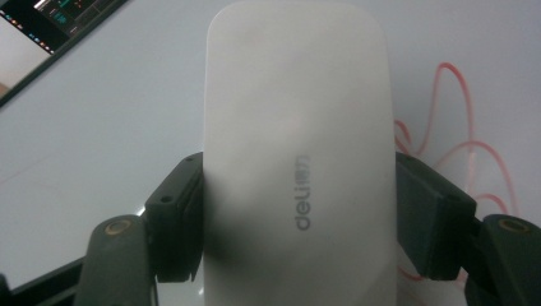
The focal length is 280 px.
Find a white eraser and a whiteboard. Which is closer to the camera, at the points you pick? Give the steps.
White eraser: pixel (299, 162), depth: about 8.6 cm
Whiteboard: pixel (102, 123), depth: about 11.6 cm
Compare the depths: 8.6 < 11.6
Closer to the camera: white eraser
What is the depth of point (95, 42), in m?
0.118
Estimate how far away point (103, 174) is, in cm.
11.4
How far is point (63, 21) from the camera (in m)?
1.267
